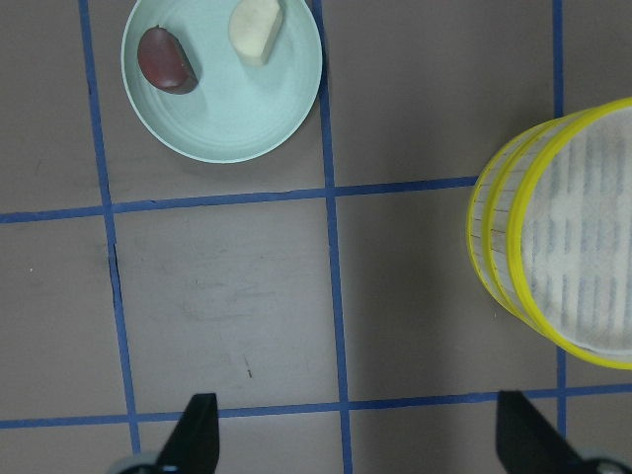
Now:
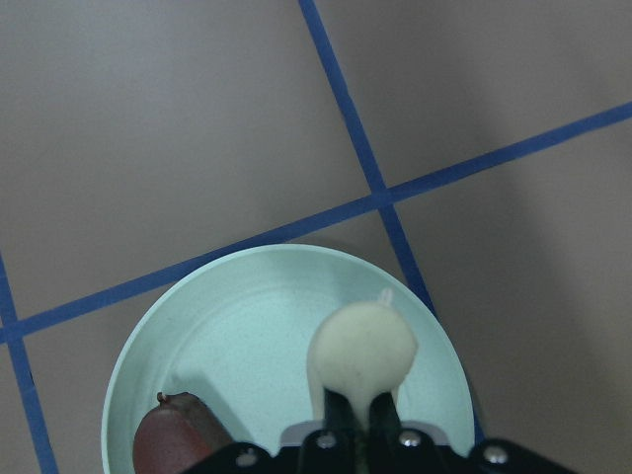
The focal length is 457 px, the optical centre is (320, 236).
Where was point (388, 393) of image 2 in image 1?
on the gripper
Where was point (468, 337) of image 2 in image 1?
[337, 50]
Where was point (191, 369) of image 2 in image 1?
[177, 25]
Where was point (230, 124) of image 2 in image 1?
out of view
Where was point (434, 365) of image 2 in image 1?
[310, 54]
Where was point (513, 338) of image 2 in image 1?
[362, 57]
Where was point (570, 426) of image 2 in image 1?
[377, 113]
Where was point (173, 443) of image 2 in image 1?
[160, 45]
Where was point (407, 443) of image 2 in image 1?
on the gripper
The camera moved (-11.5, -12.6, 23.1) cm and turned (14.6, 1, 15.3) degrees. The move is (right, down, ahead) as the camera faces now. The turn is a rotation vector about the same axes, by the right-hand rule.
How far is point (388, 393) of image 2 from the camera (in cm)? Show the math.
Match in image 1: it moves with the camera, so can't triangulate
Estimated depth ≈ 14.2 cm
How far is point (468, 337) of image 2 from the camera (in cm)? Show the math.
Match in image 1: (337, 50)
Lens distortion: small
Without the rotation = (337, 50) rotated by (-14.6, -1, -15.3) degrees = (297, 177)
Shift in x = 297 − 468 = -171 px
Pixels from centre = 297 − 320 = -23 px
Depth = (focal length × move right − pixels from centre × move ahead) / shift = (457 × (-11.5) − (-23) × 23.1) / (-171) = (-5255.5 − (-531.3)) / (-171) = -4724.2 / (-171) = 27.6 cm
